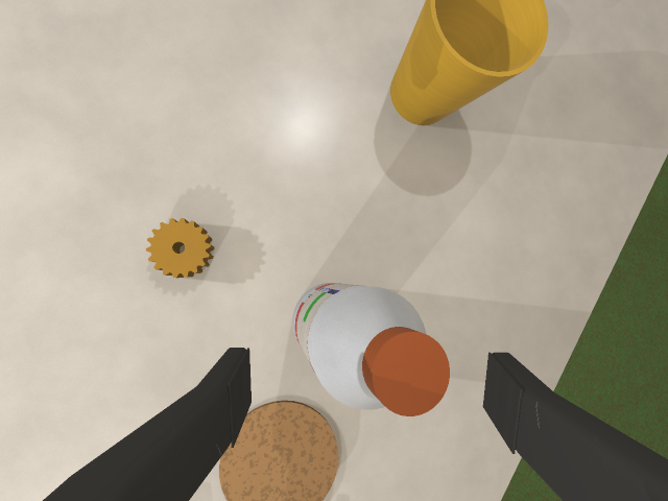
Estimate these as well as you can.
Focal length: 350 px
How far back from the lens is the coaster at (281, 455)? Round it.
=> approx. 26 cm
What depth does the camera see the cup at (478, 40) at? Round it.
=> approx. 27 cm
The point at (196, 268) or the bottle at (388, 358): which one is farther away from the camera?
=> the point at (196, 268)
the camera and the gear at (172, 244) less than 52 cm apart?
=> yes
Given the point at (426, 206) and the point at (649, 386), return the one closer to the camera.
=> the point at (426, 206)
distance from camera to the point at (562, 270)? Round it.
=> approx. 33 cm
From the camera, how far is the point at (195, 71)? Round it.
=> approx. 27 cm
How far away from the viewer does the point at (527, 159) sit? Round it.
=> approx. 33 cm
